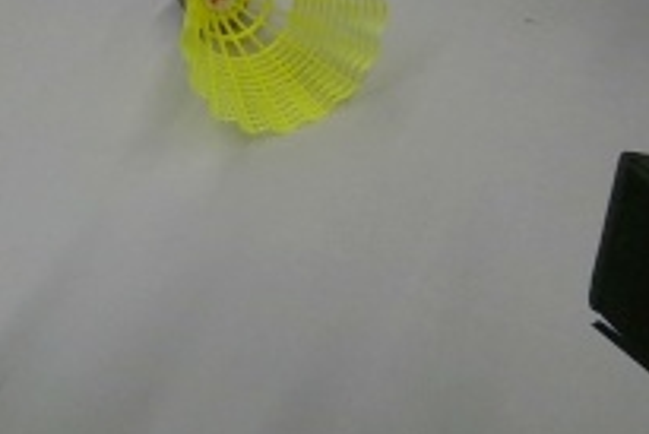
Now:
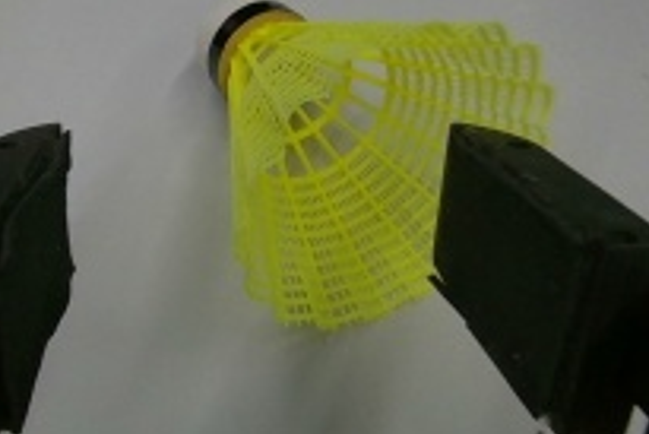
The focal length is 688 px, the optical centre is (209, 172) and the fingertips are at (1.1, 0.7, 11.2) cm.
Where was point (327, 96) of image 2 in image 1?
[256, 10]
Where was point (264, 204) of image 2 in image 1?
[211, 69]
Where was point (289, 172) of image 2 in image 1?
[229, 54]
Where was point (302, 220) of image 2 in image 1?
[237, 80]
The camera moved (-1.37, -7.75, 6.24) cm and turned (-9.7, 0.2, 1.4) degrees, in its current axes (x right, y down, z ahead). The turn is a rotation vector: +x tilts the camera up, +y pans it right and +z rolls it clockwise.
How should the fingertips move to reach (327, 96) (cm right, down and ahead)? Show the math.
Same point in image 1: (256, 10)
Lens distortion: small
With the camera's turn undone = (256, 10) rotated by (9.7, -0.2, -1.4) degrees = (251, -120)
Shift in y = -120 - 96 = -216 px
Pixels from centre = -120 - 172 = -292 px
Depth = (focal length * move down - pixels from centre * move ahead) / shift = (688 * (-7.75) - (-292) * 6.24) / (-216) = (-5332 - (-1822.08)) / (-216) = -3509.92 / (-216) = 16.2 cm
Right of the camera = (x - centre x) * depth / focal length = (327 - 209) * 16.2 / 688 = 2.8 cm
Down from the camera = (y - centre y) * depth / focal length = (96 - 172) * 16.2 / 688 = -1.8 cm
From the fingertips = (right, down, depth) - fingertips = (2.8, -1.8, 16.2) - (1.1, 0.7, 11.2) = (1.7, -2.5, 5.0) cm
Between the fingers? no
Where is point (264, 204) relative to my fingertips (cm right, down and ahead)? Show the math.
Same point in image 1: (211, 69)
Lens distortion: small
With the camera's turn undone = (211, 69) rotated by (9.7, -0.2, -1.4) degrees = (205, -54)
Shift in y = -54 - 204 = -258 px
Pixels from centre = -54 - 172 = -226 px
Depth = (focal length * move down - pixels from centre * move ahead) / shift = (688 * (-7.75) - (-226) * 6.24) / (-258) = (-5332 - (-1410.24)) / (-258) = -3921.76 / (-258) = 15.2 cm
Right of the camera = (x - centre x) * depth / focal length = (264 - 209) * 15.2 / 688 = 1.2 cm
Down from the camera = (y - centre y) * depth / focal length = (204 - 172) * 15.2 / 688 = 0.7 cm
From the fingertips = (right, down, depth) - fingertips = (1.2, 0.7, 15.2) - (1.1, 0.7, 11.2) = (0.1, 0.0, 4.0) cm
Between the fingers? no
